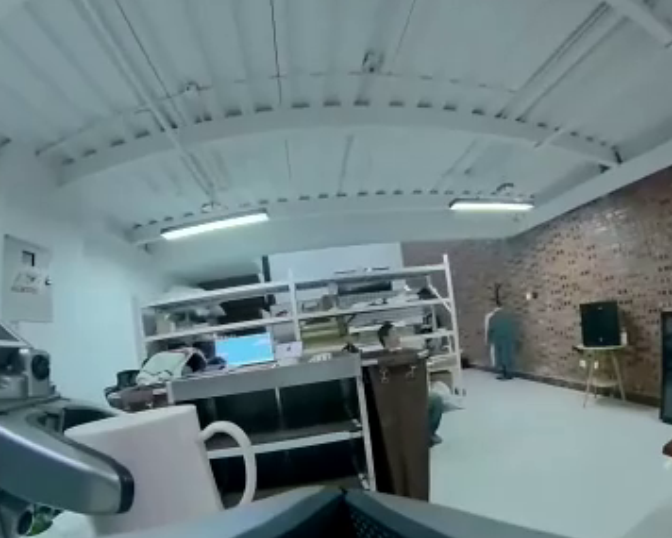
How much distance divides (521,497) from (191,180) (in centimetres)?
391.0

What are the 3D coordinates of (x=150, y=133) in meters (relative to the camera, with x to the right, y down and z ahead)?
(-1.435, -1.147, 2.043)

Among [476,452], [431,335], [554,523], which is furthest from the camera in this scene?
[431,335]

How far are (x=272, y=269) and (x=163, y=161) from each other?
118.35 inches

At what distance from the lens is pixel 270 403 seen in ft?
4.42

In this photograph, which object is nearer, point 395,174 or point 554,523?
point 554,523

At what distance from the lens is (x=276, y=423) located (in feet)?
4.04

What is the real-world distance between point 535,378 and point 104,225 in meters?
6.44

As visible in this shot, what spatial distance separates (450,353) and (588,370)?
197.2 centimetres

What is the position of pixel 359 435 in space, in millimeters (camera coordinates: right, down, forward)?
(93, 640, 975)

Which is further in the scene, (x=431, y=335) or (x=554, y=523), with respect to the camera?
(x=431, y=335)

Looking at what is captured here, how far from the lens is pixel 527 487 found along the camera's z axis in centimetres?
132.1

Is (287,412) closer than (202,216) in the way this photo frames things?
Yes

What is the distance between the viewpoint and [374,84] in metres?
2.02

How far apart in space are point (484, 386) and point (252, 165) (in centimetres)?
456.4

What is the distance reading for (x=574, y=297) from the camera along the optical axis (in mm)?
3251

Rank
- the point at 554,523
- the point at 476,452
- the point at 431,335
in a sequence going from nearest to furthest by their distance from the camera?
the point at 554,523, the point at 476,452, the point at 431,335

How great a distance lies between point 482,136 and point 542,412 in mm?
2971

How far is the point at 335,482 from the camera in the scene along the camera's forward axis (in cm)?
107.9

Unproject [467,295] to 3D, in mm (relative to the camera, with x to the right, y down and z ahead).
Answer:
(2939, 496, 6080)

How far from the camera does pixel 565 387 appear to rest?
3175 mm

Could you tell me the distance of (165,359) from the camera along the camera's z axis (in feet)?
4.95

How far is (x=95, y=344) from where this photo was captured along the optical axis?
2.26 metres
